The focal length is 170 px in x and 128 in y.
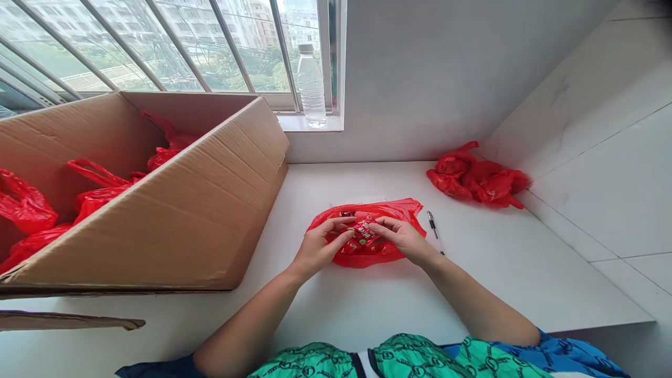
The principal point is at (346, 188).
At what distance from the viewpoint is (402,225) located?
1.019 ft

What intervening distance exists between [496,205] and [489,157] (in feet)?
0.823

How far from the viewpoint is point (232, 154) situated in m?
0.257

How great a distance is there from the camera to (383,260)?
31.8cm

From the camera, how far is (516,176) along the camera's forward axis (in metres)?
0.490

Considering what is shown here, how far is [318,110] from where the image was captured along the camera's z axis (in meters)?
0.470

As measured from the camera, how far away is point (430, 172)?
1.851 feet

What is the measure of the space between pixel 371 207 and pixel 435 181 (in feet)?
0.908

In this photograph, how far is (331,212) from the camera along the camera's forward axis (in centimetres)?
36.8

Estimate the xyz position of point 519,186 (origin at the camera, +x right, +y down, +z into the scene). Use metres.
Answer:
(0.522, -0.009, 0.499)

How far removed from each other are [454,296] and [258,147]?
48.0cm

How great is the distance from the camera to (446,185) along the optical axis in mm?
487

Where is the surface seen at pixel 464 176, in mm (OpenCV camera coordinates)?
(396, -56, 557)

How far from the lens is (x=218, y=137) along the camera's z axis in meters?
0.238

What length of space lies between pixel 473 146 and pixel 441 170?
7.68 inches

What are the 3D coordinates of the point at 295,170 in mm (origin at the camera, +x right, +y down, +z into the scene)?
(-184, -88, 591)
